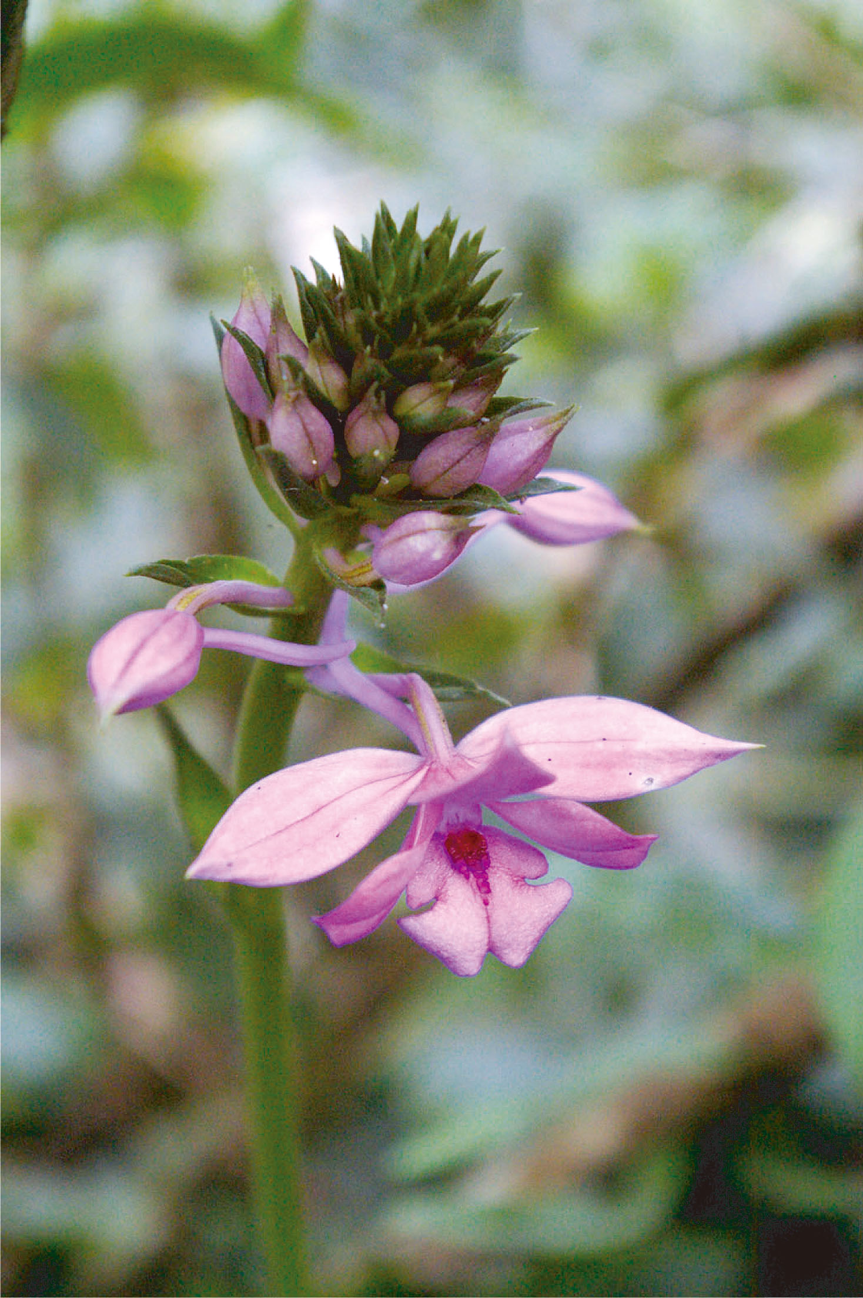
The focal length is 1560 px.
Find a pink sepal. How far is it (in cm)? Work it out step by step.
Pixel: (601, 745)
Edge pixels: (466, 735), (757, 745)
Span in the image = √((757 - 466)² + (745 - 735)²) = 291 px
Physical span ≈ 2.0 cm
Distance from the camera = focal length · physical span / span in the image = 1560 · 2.0 / 291 = 10.7 cm
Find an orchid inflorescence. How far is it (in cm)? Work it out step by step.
Pixel: (364, 534)
Edge pixels: (338, 233), (462, 970)
Span in the image = √((462 - 338)² + (970 - 233)²) = 747 px
Physical span ≈ 5.2 cm
Distance from the camera = focal length · physical span / span in the image = 1560 · 5.2 / 747 = 10.9 cm
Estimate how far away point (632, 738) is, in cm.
10.6
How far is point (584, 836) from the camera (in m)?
0.10
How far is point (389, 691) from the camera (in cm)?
12.0
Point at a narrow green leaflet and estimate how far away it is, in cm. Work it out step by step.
Pixel: (252, 453)
Edge pixels: (210, 315), (294, 534)
Span in the image = √((294 - 210)² + (534 - 315)²) = 235 px
Physical span ≈ 1.7 cm
Distance from the camera = focal length · physical span / span in the image = 1560 · 1.7 / 235 = 11.3 cm
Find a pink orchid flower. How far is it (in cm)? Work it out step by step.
Pixel: (452, 818)
Edge pixels: (187, 876), (748, 748)
Span in the image = √((748 - 187)² + (876 - 748)²) = 575 px
Physical span ≈ 3.9 cm
Distance from the camera = focal length · physical span / span in the image = 1560 · 3.9 / 575 = 10.6 cm
